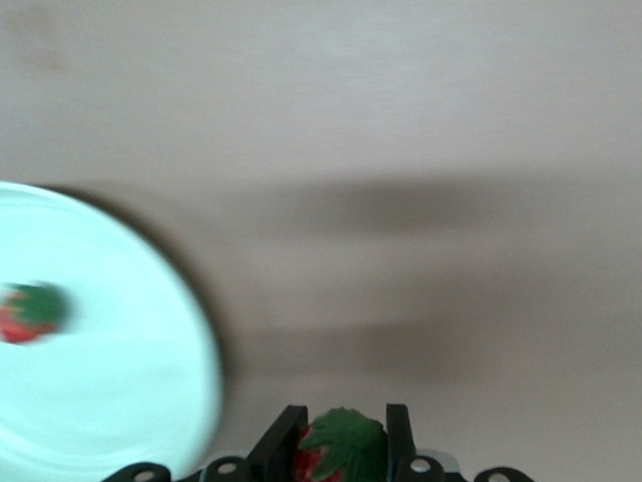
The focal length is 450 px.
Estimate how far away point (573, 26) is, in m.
0.210
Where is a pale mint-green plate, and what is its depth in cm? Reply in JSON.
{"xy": [116, 391], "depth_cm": 26.8}
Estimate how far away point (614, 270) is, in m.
0.241
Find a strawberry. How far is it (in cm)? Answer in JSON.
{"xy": [30, 311], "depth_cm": 23.4}
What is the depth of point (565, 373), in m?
0.259
